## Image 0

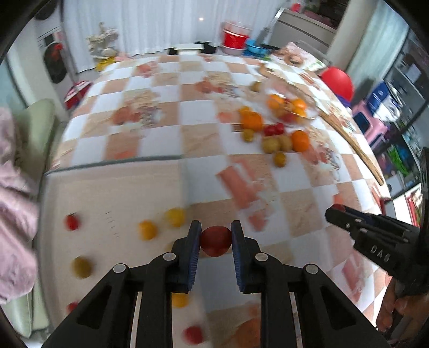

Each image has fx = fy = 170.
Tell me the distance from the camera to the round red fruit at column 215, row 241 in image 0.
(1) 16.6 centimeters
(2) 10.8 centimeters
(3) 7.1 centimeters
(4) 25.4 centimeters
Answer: 2
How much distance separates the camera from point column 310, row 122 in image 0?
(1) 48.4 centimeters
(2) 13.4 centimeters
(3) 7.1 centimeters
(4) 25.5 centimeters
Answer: 4
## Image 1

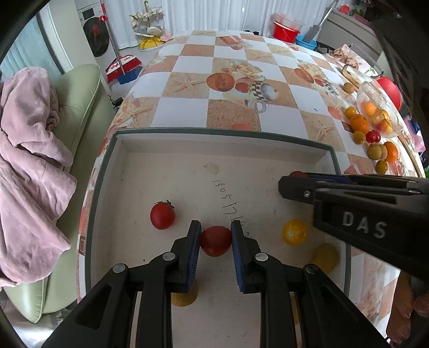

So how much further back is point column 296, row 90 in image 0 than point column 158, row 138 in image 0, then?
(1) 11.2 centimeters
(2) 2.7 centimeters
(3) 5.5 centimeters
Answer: 3
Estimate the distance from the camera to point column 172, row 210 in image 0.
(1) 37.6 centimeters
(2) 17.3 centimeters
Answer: 2
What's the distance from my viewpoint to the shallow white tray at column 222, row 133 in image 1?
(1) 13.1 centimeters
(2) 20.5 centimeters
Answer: 1
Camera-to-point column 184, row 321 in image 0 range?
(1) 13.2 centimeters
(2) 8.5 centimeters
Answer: 1
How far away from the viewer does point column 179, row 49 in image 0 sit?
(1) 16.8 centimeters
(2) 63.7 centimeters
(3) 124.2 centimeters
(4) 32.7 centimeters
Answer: 3
